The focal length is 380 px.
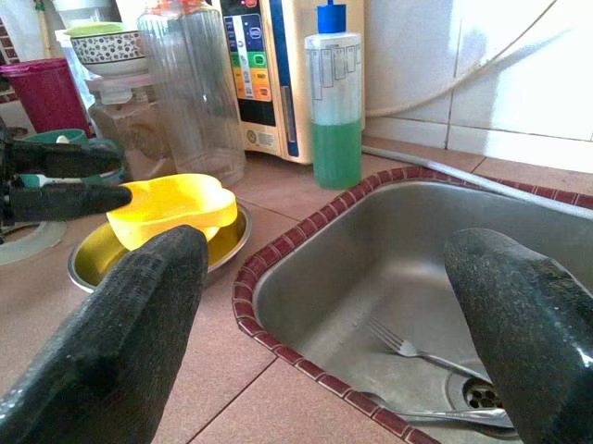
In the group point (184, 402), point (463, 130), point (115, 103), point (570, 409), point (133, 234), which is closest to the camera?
point (570, 409)

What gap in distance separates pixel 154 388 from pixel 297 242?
0.325 metres

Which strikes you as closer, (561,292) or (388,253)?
(561,292)

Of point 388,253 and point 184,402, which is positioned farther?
point 388,253

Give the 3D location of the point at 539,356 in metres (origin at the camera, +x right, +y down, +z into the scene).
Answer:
(0.043, 0.025, 0.066)

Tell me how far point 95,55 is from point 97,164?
174 mm

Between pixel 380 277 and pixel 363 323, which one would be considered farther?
pixel 380 277

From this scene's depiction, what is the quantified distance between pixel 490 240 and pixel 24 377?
9.3cm

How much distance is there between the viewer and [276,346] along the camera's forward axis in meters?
0.267

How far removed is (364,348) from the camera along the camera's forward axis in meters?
0.448

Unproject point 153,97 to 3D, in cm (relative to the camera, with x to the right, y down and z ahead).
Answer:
(-18.1, -15.4, 47.2)

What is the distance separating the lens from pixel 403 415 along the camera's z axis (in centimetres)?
37.9

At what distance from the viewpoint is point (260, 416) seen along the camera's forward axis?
0.220 metres

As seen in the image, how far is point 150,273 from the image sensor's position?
0.071 meters

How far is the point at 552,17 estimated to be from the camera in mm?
404

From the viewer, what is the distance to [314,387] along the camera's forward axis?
235 mm

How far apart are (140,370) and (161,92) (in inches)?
17.89

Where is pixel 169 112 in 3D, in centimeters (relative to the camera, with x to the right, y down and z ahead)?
(-15.9, -13.3, 46.6)

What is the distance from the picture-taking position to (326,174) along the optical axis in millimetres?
461

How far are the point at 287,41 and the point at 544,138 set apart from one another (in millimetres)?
335

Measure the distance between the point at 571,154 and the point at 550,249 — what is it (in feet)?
0.412

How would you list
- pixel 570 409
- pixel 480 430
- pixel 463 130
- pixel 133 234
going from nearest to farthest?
pixel 570 409 → pixel 133 234 → pixel 480 430 → pixel 463 130

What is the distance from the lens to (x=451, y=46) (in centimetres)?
48.3
